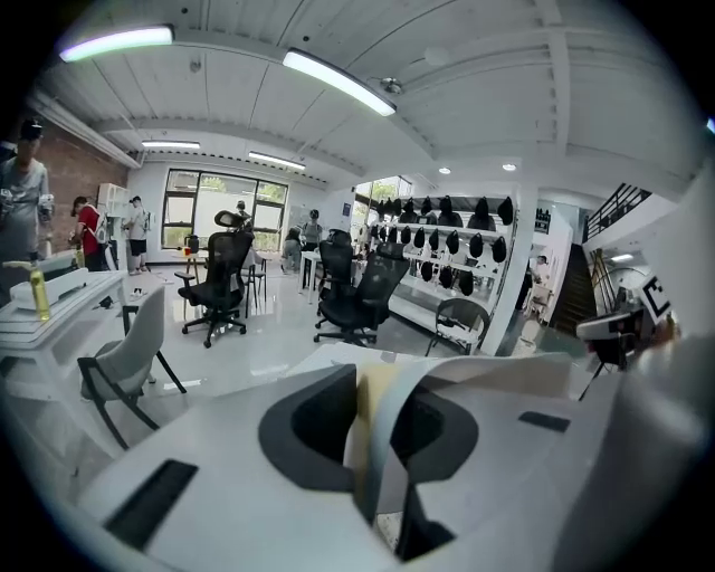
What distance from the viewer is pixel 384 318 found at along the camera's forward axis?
4.988 feet

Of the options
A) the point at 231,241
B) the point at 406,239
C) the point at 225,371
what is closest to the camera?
the point at 225,371

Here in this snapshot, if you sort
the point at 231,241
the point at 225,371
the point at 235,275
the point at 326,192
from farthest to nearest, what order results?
the point at 326,192
the point at 235,275
the point at 231,241
the point at 225,371

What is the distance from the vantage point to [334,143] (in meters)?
2.595

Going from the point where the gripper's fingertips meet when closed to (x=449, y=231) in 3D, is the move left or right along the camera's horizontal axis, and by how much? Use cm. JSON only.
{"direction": "right", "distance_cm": 105.3}

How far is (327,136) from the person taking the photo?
2378 millimetres

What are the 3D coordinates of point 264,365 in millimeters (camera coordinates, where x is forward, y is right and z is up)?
(1194, -797, -675)

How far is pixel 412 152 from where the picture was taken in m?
2.475

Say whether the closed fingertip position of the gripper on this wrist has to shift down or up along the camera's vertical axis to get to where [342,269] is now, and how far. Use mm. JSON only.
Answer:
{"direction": "up", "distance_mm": 196}

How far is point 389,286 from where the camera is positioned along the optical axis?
1.535m

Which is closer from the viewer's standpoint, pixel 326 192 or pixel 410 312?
pixel 410 312

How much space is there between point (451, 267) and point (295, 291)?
258.0 centimetres

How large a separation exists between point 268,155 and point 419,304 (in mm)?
3995

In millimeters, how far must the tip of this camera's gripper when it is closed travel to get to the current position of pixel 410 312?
2482

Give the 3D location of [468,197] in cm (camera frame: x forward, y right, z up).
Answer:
(161.8, 122.8, 99.4)

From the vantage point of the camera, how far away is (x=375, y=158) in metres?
2.972

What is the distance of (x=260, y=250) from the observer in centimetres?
412.6

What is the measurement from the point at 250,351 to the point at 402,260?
162.4cm

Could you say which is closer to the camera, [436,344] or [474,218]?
[474,218]

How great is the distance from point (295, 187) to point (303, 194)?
0.303 m

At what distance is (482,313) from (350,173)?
390.3 centimetres

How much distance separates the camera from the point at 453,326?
1589 mm

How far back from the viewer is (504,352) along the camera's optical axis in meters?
1.879

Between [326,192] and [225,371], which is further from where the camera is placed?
[326,192]

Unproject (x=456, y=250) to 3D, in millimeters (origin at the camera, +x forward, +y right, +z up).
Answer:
(1757, 1082, 377)

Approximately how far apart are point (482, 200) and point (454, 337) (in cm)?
144.2

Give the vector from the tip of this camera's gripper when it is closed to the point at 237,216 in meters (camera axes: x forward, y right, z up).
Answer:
(1.046, -1.031, 0.613)
